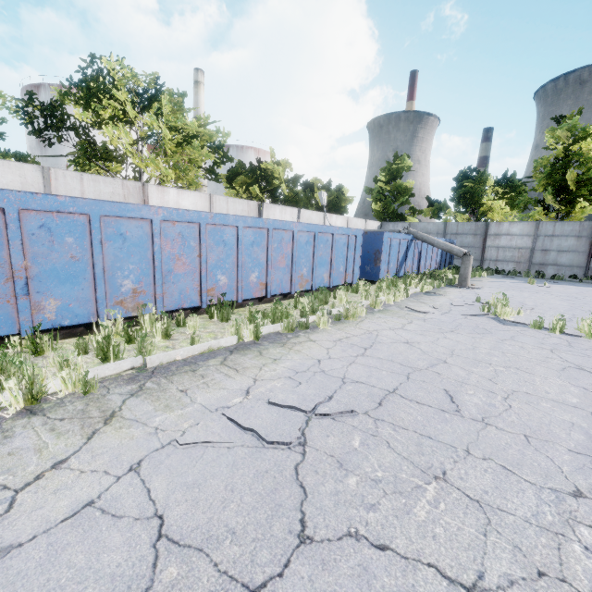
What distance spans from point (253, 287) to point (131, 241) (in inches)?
122

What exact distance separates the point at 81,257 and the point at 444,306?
8841mm

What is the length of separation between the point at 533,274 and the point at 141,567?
85.0ft

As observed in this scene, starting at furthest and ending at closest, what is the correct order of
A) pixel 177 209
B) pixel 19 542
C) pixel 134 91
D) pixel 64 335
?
pixel 134 91, pixel 177 209, pixel 64 335, pixel 19 542

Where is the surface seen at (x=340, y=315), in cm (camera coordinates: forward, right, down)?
(684, 104, 46)

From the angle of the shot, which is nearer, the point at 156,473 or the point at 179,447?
the point at 156,473

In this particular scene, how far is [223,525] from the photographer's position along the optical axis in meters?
1.89

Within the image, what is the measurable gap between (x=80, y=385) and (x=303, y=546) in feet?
9.62

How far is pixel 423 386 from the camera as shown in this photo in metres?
3.89

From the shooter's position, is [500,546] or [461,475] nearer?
[500,546]

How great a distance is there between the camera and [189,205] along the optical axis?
13.3 meters

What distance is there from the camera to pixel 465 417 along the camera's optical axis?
10.6ft

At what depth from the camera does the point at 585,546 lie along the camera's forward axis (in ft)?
6.14

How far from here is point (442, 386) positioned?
392 centimetres

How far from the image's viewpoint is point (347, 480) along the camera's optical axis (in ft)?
7.54

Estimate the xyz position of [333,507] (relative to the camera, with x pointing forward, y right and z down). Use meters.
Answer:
(2.06, 0.26, 1.47)

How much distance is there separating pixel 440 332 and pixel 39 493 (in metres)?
6.53

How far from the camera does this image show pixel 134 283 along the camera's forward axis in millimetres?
5508

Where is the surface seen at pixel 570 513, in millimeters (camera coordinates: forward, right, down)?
(2096, 1942, 1542)

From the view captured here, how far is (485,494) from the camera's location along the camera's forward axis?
7.31 feet

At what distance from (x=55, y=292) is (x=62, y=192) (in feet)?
24.2

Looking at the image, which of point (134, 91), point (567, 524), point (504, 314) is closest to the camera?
point (567, 524)

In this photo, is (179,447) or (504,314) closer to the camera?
(179,447)
